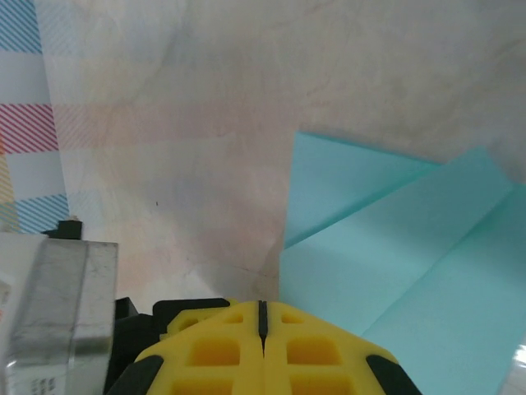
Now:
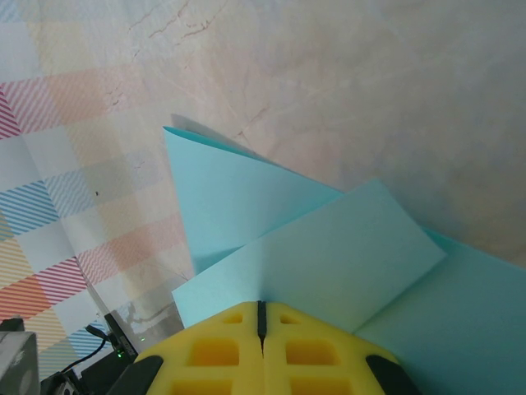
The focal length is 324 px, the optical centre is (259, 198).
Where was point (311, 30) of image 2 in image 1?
[392, 115]
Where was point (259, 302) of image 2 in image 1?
on the gripper
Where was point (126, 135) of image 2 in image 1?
[223, 157]
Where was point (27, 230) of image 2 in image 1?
hidden
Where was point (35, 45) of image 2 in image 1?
[138, 85]
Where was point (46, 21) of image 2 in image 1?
[164, 72]
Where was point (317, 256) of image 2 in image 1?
[376, 231]
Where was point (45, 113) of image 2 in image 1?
[115, 135]
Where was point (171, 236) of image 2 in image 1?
[242, 234]
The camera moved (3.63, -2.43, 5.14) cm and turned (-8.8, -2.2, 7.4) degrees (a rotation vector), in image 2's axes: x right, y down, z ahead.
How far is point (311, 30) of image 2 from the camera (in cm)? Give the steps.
In image 1: (392, 115)
Lens distortion: small
Corrected for the turn = (392, 115) rotated by (8.8, 2.2, -7.4) degrees = (399, 39)
Disparity in x = 399 − 311 = 88 px
Pixels from centre = 399 − 259 = 140 px
Depth = (focal length × move right − pixels from centre × move ahead) ÷ disparity = (324 × 3.63 − 140 × 5.14) ÷ 88 = (1176.12 − 719.6) ÷ 88 = 456.52 ÷ 88 = 5.2 cm
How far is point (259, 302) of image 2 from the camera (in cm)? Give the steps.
In image 1: it moves with the camera, so can't triangulate
Estimated depth ≈ 9.0 cm
